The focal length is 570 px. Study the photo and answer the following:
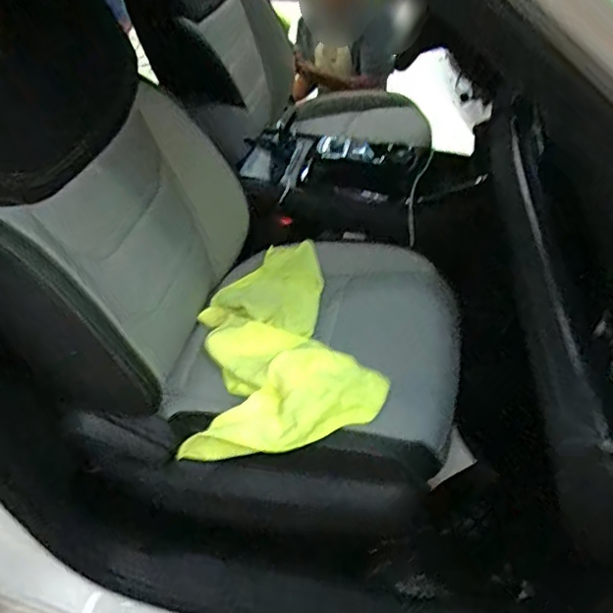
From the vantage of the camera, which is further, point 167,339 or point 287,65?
point 287,65

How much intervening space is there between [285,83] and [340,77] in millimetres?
532

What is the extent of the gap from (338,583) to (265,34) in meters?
1.357

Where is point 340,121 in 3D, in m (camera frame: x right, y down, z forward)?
(0.095, -0.520, 1.614)

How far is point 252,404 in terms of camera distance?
859mm

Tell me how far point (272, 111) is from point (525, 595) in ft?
4.429

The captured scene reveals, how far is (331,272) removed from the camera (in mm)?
1142

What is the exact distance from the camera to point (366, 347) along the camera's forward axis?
1100 millimetres

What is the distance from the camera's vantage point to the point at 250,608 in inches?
38.58

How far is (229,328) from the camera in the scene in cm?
101.1

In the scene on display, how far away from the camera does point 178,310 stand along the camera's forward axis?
1.019 m

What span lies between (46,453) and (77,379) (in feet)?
0.439

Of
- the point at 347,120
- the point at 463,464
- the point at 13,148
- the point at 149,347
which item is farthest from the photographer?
the point at 347,120

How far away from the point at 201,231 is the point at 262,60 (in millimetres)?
726

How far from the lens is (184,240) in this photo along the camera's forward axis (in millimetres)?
1060

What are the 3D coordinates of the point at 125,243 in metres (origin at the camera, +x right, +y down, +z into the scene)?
(-0.283, -0.099, 0.896)

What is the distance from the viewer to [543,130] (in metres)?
0.941

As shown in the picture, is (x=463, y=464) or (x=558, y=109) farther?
(x=463, y=464)

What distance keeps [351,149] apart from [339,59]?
1.023m

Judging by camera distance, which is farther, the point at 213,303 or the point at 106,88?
the point at 213,303

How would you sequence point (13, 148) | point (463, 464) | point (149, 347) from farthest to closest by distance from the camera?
point (463, 464), point (149, 347), point (13, 148)

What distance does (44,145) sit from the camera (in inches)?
27.31

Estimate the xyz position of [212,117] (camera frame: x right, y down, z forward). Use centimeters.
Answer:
(-23.6, -47.6, 144.7)
